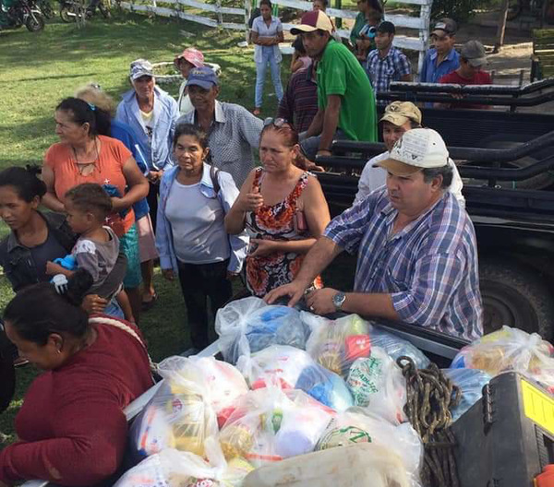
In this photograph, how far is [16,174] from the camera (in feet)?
10.7

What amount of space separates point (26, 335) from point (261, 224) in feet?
5.27

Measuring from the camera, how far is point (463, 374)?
2.02 metres

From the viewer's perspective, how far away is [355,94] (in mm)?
4391

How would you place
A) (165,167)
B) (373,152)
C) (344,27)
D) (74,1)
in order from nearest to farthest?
(373,152) → (165,167) → (344,27) → (74,1)

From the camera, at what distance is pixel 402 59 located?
629cm

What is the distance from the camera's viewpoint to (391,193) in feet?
8.19

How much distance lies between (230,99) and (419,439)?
386 inches

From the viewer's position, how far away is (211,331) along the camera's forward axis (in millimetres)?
4477

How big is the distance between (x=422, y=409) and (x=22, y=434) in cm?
132

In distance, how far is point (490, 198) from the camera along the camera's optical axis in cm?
342

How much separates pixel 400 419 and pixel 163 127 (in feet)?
12.1

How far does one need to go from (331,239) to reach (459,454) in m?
1.39

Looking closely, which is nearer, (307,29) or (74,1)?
(307,29)

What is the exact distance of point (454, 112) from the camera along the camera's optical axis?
5.14 metres

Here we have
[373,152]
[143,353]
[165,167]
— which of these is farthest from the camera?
[165,167]

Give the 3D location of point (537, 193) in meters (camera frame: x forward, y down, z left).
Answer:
(3.30, -0.28, -1.47)

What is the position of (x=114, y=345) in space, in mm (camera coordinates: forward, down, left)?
(2094, 365, 583)

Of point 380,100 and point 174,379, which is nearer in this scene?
point 174,379

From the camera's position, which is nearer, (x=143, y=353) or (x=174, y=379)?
(x=174, y=379)

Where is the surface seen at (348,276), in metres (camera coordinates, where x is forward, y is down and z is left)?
(4.94, 0.28, -0.60)

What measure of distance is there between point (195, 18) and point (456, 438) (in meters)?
18.1

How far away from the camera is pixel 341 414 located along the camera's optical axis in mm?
1789
